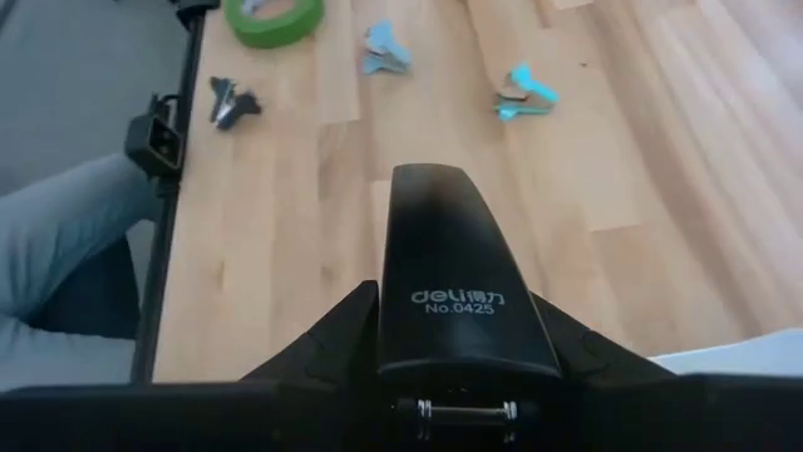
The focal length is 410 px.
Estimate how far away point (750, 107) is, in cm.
36.7
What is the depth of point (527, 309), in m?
0.077
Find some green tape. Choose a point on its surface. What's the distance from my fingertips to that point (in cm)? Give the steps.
Where the fingertips would meet: at (437, 297), depth ~ 10.9 cm
Green tape: at (274, 32), depth ~ 47.7 cm
Ahead = object depth - fingertip depth = 47.7 - 10.9 = 36.8 cm
Right of the fingertips ~ -15.6 cm
Down from the fingertips ~ -24.9 cm
Straight-line distance = sqrt(ahead**2 + right**2 + down**2) = sqrt(36.8**2 + (-15.6)**2 + (-24.9)**2) = 47.1 cm
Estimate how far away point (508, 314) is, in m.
0.074
